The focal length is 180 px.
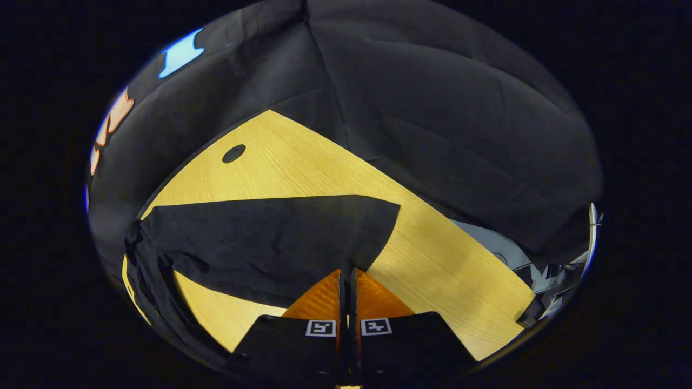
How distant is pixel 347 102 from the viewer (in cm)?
62.9

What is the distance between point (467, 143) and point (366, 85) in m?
0.41

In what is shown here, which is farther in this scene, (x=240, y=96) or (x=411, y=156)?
(x=411, y=156)

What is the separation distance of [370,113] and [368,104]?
46 millimetres

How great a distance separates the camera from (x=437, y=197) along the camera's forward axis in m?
0.76

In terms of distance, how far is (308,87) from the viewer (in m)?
0.54

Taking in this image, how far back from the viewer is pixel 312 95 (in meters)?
0.59

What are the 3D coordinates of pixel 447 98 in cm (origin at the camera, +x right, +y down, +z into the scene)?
(30.0, -36.3, 33.7)

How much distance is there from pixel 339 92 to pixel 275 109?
0.28 m

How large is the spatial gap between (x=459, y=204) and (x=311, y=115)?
0.80 meters

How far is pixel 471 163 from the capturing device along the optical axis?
18.62 inches

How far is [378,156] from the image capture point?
82.5 cm

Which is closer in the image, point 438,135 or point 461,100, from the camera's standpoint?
point 461,100

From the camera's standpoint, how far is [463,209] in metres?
0.68

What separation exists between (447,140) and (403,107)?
0.19 metres

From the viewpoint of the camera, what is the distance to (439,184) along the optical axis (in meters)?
0.68

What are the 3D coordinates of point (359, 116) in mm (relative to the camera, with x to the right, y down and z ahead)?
(81, -462, 668)

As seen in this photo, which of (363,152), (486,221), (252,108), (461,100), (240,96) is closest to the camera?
(461,100)

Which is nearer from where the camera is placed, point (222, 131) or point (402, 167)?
point (222, 131)

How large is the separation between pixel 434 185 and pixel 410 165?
0.485 ft

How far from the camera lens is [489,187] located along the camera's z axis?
479 millimetres

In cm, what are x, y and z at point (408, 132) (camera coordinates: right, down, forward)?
(25.3, -33.3, 57.1)

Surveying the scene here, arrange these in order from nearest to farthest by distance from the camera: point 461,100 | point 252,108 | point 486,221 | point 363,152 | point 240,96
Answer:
point 461,100 → point 240,96 → point 252,108 → point 486,221 → point 363,152
